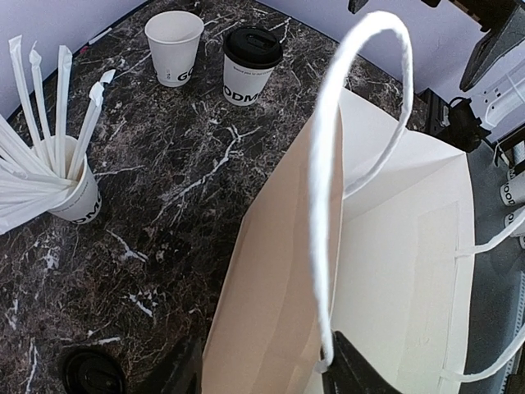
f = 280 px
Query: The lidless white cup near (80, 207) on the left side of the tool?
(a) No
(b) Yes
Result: (b)
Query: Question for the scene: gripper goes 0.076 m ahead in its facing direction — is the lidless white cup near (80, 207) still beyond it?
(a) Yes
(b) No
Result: (a)
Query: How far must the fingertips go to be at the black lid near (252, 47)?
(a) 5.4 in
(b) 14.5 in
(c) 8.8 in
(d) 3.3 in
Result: (b)
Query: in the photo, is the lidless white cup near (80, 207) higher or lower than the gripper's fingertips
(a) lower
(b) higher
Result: (b)
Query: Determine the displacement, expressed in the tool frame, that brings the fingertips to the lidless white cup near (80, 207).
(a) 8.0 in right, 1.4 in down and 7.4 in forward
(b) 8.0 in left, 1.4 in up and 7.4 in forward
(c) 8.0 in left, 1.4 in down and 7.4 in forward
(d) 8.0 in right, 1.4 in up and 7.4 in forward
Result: (c)
